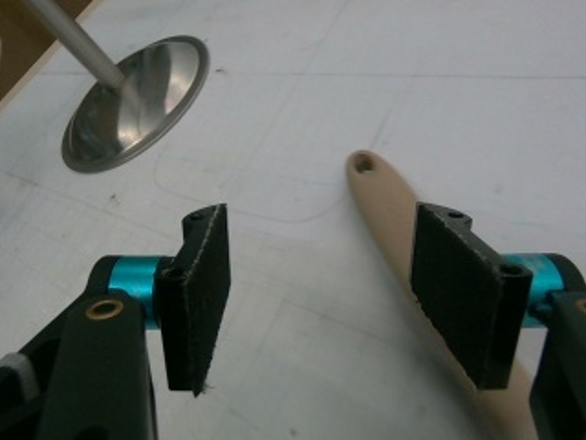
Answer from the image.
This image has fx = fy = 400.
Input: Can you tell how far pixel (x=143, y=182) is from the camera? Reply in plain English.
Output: Its depth is about 25.8 centimeters.
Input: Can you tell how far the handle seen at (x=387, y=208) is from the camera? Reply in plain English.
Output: Its depth is about 16.0 centimeters.
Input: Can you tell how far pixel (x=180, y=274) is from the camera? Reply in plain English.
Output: Its depth is about 7.3 centimeters.
